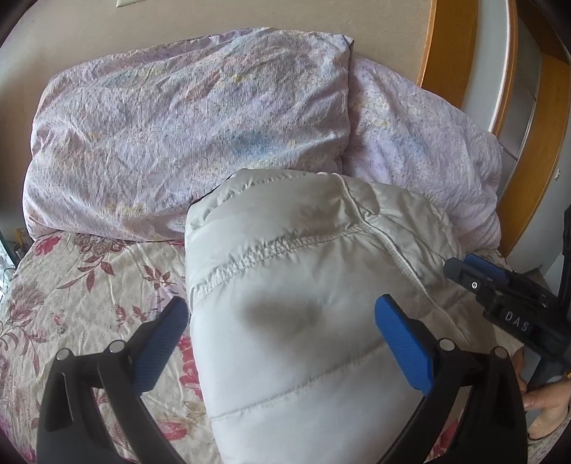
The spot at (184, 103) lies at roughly 25.6 cm from the camera.
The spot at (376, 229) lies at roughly 19.5 cm from the camera.
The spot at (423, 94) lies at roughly 31.5 cm from the camera.
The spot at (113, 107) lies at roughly 22.7 cm from the camera.
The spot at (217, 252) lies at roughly 17.0 cm from the camera.
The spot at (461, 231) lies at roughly 38.8 cm from the camera.
